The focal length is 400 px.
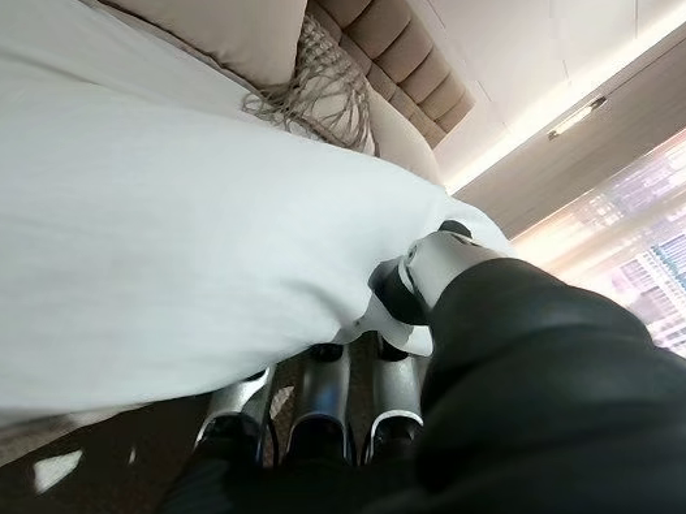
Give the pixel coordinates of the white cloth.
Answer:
(116, 233)

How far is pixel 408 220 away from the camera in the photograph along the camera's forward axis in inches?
4.68

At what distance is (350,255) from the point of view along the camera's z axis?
11.0 cm

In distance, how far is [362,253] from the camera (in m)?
0.112

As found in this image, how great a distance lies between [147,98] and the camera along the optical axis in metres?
0.671

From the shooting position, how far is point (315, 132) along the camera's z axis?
3.754 feet

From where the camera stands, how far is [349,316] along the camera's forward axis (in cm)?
11.3
